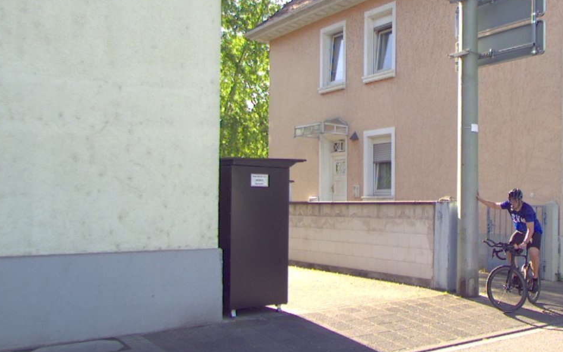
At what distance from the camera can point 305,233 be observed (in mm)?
13215

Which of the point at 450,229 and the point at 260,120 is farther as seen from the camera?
the point at 260,120

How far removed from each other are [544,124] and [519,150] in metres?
0.78

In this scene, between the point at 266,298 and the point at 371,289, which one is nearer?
the point at 266,298

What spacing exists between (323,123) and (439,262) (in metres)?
7.99

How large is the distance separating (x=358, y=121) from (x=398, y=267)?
7225 mm

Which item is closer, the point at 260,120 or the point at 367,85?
the point at 367,85

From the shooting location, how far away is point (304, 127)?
17.9 meters

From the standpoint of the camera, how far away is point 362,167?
17.0 m

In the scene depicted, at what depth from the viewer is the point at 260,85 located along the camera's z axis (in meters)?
30.8

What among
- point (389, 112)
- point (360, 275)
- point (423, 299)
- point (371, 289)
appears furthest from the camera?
point (389, 112)

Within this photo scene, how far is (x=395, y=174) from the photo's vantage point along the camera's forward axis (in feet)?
51.5

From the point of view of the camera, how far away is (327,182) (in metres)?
18.6

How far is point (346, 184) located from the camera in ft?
57.6

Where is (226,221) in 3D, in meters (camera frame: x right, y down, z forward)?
(-0.68, 0.57, 7.71)

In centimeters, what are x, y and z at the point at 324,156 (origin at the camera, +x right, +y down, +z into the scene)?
(139, -59, 1863)

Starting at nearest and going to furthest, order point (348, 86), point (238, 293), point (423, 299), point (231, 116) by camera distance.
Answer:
point (238, 293), point (423, 299), point (348, 86), point (231, 116)

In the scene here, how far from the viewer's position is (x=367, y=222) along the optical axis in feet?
37.3

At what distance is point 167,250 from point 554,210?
808 cm

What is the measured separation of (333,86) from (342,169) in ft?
8.06

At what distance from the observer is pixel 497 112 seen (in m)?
12.9

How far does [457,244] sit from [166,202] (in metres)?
5.02

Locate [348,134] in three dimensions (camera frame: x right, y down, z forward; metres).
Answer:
(1.99, -1.19, 17.51)
